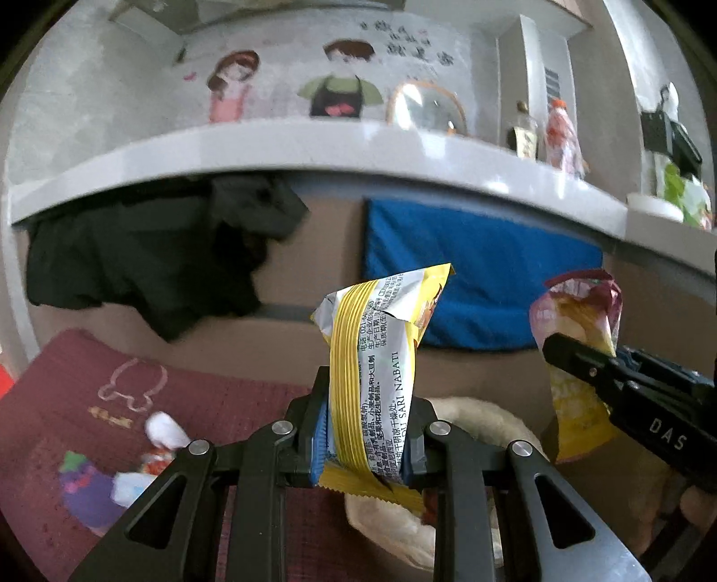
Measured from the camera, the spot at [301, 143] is 9.2 inches away.
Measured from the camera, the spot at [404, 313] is 3.4 inches away.
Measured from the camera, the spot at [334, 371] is 3.3 inches away.
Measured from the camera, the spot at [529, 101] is 19.8 inches away.
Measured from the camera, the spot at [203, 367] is 14.0 inches away.
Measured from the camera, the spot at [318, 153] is 9.4 inches away.
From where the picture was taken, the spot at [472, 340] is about 12.7 inches away.
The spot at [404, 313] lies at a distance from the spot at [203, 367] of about 14.9 inches.
